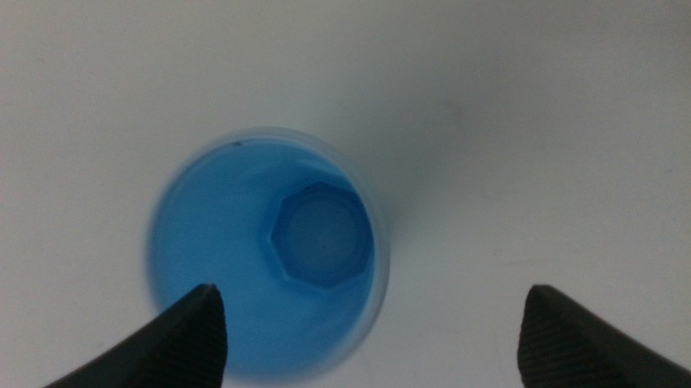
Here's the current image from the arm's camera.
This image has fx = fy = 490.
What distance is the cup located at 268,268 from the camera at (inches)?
~8.1 inches
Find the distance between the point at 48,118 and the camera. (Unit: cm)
~23.3 centimetres
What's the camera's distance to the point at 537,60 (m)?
~0.197 metres
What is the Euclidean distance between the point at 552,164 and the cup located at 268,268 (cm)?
~12.3 centimetres
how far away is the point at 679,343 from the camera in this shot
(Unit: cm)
~18.3 centimetres
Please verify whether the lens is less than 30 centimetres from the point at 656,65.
yes
